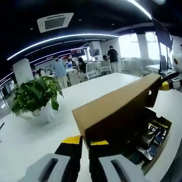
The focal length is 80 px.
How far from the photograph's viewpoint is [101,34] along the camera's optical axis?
3931mm

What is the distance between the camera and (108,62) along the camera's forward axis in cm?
321.9

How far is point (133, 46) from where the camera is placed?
3.760m

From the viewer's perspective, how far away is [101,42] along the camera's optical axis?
5663 millimetres

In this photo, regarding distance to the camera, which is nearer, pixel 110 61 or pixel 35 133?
pixel 35 133

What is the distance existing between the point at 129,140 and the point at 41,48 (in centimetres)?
555.6

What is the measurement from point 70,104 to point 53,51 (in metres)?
6.243

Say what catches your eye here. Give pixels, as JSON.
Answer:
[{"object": "shoe box", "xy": [150, 151]}]

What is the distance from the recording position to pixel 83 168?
17.9 centimetres

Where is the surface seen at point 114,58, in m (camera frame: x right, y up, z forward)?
(1.059, 1.469, 3.245)

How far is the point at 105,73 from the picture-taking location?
346.1cm

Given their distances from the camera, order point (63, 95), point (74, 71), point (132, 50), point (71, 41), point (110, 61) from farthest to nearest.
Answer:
point (71, 41), point (132, 50), point (110, 61), point (74, 71), point (63, 95)

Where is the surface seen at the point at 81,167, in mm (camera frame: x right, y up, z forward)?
(-27, -264, 182)

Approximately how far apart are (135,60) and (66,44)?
4570 millimetres

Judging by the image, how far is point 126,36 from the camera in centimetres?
381.6

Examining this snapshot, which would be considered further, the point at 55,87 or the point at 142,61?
the point at 142,61

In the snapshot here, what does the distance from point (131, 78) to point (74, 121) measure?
2.885ft

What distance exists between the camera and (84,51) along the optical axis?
10.356 feet
